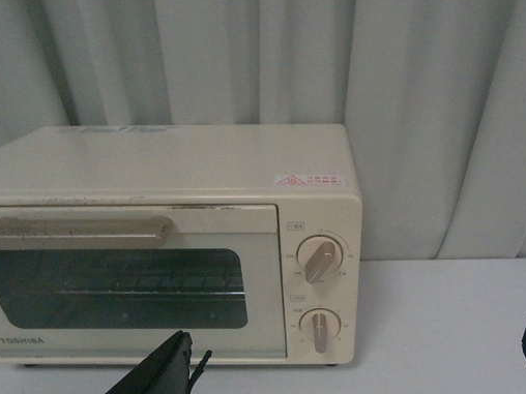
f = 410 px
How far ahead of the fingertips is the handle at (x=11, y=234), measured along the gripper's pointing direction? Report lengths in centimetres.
about 17.6 cm

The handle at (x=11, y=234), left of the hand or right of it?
left

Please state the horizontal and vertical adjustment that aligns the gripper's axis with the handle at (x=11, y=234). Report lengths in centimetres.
left by 21.8 cm; down by 7.0 cm

